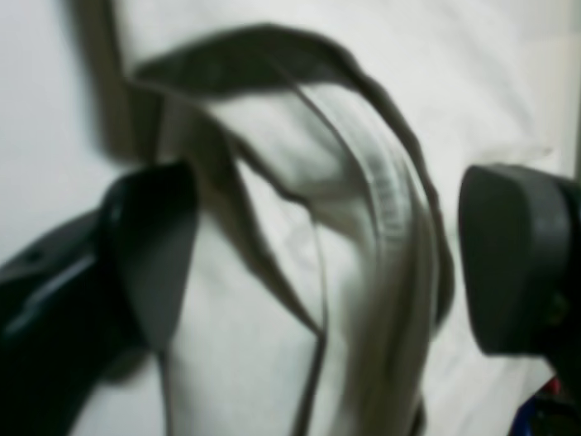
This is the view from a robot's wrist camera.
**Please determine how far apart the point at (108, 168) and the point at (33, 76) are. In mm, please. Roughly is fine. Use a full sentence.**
The 3D distance between the point at (108, 168) and the point at (33, 76) comes to 22 millimeters.

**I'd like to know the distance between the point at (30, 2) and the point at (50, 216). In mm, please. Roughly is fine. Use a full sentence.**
The point at (30, 2) and the point at (50, 216) sit about 41 millimeters from each other.

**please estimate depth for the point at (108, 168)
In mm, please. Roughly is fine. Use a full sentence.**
From the look of it, the point at (108, 168) is 98 millimeters from the camera.

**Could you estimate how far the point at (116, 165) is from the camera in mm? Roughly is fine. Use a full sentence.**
In this image, the depth of the point at (116, 165) is roughly 96 millimeters.

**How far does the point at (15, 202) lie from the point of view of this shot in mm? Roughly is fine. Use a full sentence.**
The depth at the point at (15, 202) is 90 millimeters.

